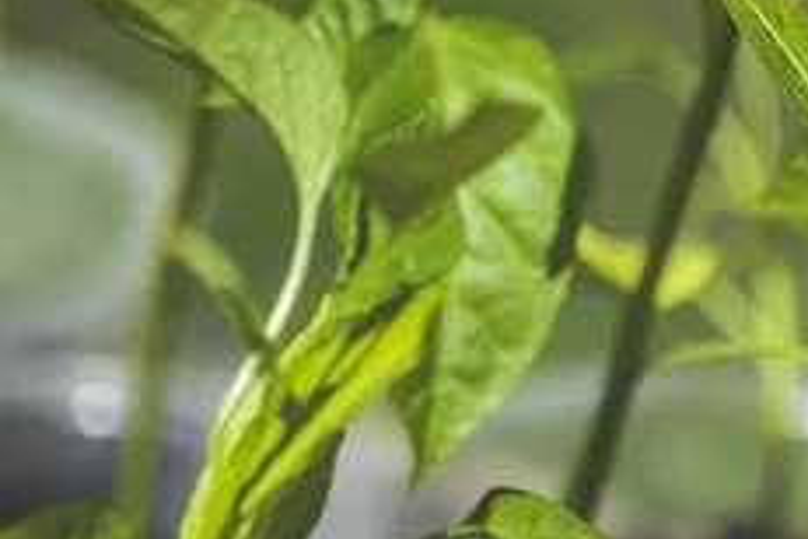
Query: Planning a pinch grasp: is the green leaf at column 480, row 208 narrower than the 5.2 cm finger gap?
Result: Yes
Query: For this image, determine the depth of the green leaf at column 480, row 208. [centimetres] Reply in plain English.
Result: 54.3 cm or so.
